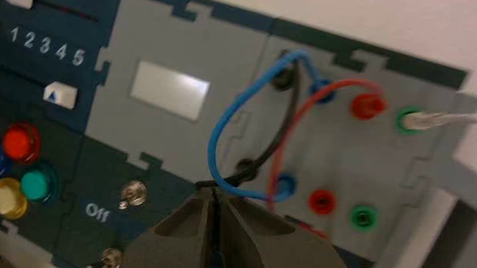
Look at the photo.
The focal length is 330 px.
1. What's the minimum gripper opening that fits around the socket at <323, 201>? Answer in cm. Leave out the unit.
1.5
